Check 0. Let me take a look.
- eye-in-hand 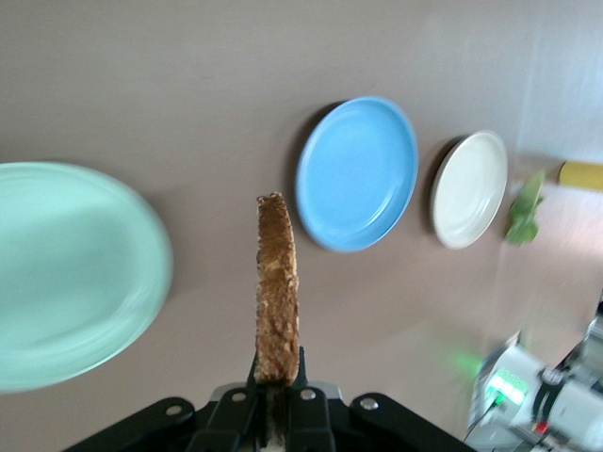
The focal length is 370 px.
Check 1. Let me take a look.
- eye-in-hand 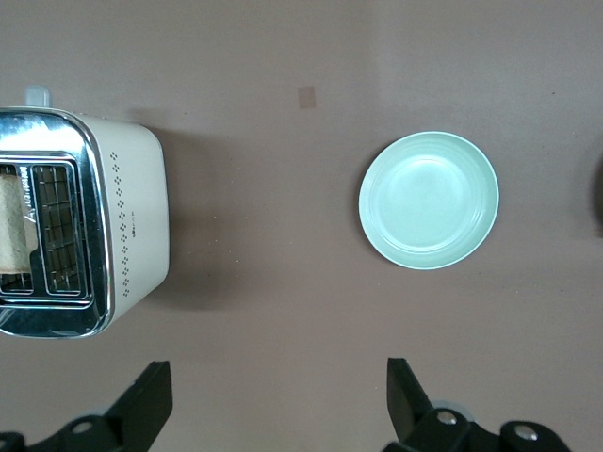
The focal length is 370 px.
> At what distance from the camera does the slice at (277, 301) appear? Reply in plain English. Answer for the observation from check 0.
Roughly 11.5 cm.
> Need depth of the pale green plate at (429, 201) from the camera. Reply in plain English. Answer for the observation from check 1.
The pale green plate at (429, 201) sits about 53.5 cm away.
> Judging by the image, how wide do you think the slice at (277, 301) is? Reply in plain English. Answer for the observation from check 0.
1.3 cm
